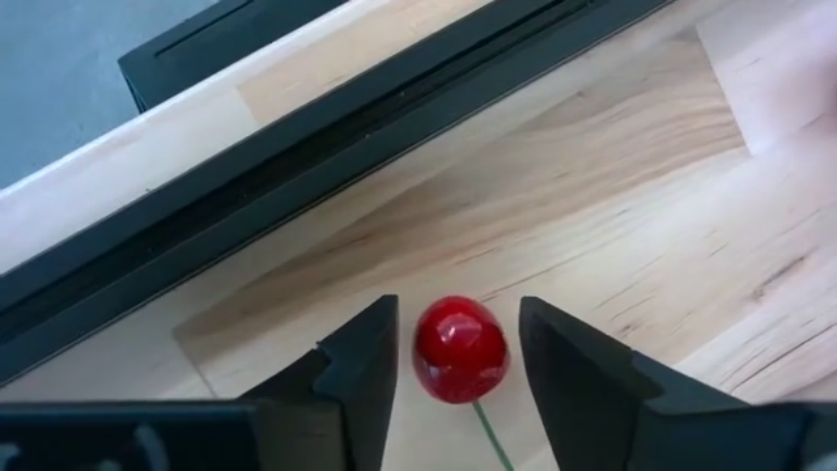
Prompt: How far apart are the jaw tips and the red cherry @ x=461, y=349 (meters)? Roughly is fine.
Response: ~0.01 meters

